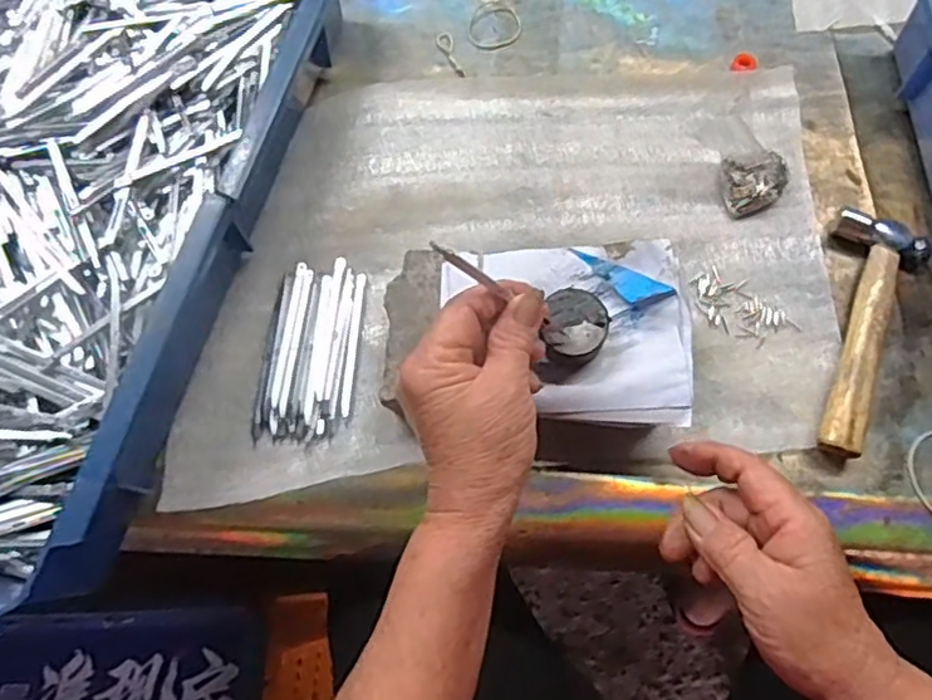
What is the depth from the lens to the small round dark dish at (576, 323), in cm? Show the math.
Opposite edges: (571, 287), (571, 370)
Physical size across the line of sight ≈ 4.4 cm
Size in pixels = 370 − 287 = 83 px
Focal length ≈ 730 px
Distance from the camera = focal length × physical size / size in pixels = 730 × 4.4 / 83 = 38.7 cm
